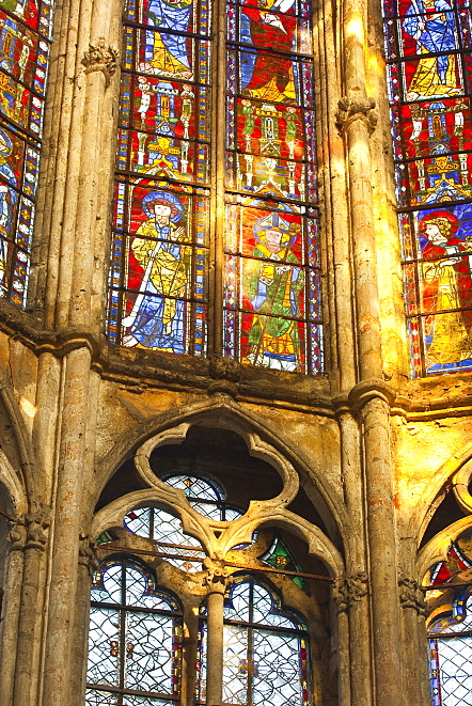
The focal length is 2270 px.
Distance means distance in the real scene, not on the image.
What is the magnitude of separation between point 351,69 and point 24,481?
564 cm

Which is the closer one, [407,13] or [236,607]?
[236,607]

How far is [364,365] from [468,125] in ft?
10.9

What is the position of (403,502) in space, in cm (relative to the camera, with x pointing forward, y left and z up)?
(1850, -136, -122)

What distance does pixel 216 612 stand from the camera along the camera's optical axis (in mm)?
17535

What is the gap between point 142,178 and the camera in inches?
803

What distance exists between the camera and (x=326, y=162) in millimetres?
20741

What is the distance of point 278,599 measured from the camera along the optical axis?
1849 cm

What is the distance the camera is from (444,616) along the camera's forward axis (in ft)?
60.4

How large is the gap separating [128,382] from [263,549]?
5.81 feet

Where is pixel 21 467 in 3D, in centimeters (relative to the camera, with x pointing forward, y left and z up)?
(1765, 167, -89)

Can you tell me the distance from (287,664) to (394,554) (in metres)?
1.25

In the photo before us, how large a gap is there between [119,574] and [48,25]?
5534mm

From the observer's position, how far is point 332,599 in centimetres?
1798

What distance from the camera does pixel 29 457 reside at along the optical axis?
17.7 meters

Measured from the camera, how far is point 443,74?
21714 mm

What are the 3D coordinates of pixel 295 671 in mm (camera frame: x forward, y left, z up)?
(18086, -472, -2536)

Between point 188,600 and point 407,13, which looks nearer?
point 188,600

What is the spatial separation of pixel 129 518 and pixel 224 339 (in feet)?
6.48

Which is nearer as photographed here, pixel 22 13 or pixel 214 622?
pixel 214 622

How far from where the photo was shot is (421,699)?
1728 cm
